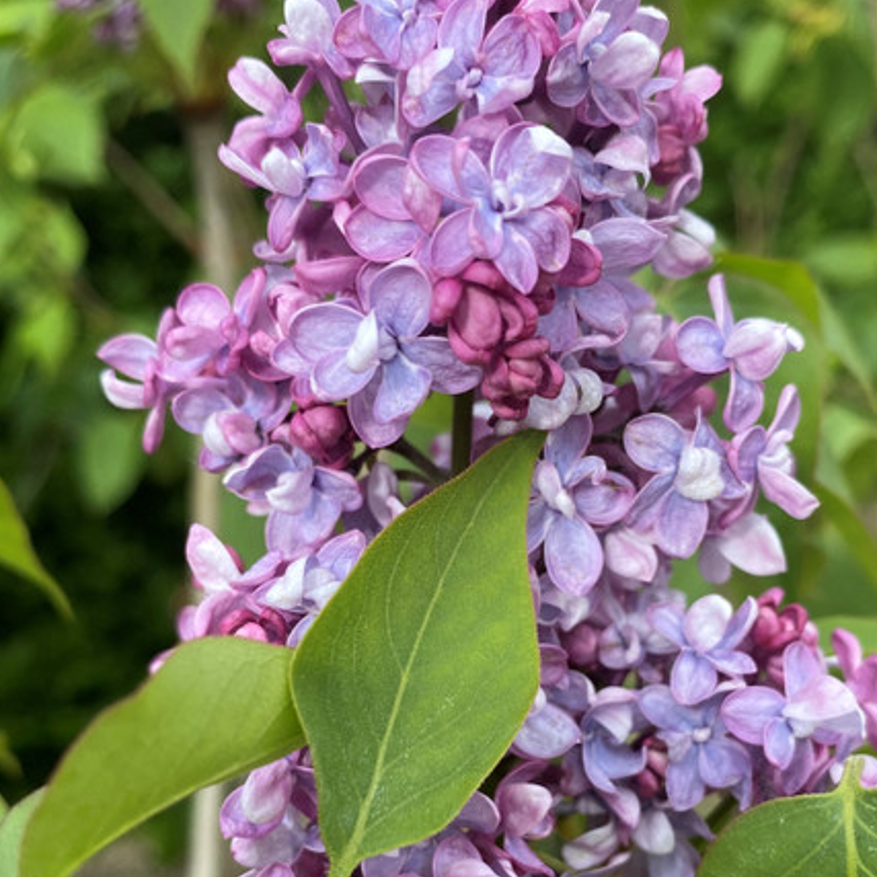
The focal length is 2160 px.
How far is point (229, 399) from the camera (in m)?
0.258
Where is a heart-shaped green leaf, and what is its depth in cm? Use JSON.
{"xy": [159, 754], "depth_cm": 22.1}
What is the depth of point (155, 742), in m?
0.220
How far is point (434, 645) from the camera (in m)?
0.239
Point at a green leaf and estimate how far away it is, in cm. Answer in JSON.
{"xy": [420, 668], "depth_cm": 24.0}
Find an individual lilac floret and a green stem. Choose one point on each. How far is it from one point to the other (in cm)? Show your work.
Individual lilac floret: at (376, 354), depth ≈ 23.6 cm
Green stem: at (463, 432), depth ≈ 25.7 cm
Gap across the image ≈ 1.3 cm
Depth gap = 25.7 - 23.6 = 2.1 cm
Distance = √(gap across the image² + depth gap²) = √(1.3² + 2.1²) = 2.5 cm
